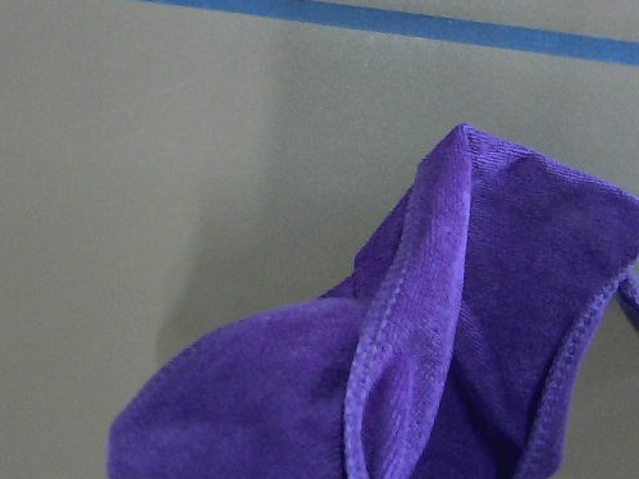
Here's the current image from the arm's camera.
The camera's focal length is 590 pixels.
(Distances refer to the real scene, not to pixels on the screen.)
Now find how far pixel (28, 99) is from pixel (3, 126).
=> 17 mm.
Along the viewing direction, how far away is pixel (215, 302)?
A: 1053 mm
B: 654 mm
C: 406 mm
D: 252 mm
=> D
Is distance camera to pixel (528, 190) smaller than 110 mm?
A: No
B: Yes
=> A
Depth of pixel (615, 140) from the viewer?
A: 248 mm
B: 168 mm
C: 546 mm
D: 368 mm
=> A
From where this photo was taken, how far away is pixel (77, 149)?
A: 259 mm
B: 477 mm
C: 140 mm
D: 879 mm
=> A
